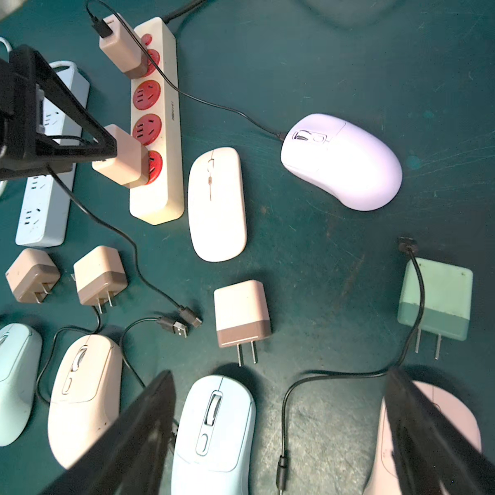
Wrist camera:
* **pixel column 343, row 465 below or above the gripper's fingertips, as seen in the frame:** Below.
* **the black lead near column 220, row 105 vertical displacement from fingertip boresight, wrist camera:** Up 7.0 cm.
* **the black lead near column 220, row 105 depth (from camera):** 33.2 cm.
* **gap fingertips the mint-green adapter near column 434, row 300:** 15.1 cm.
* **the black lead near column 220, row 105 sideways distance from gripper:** Left 6.5 cm.
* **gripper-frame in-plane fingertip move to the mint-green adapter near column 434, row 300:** Right 11.2 cm, then down 3.7 cm.
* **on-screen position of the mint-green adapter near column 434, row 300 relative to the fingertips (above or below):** Above.
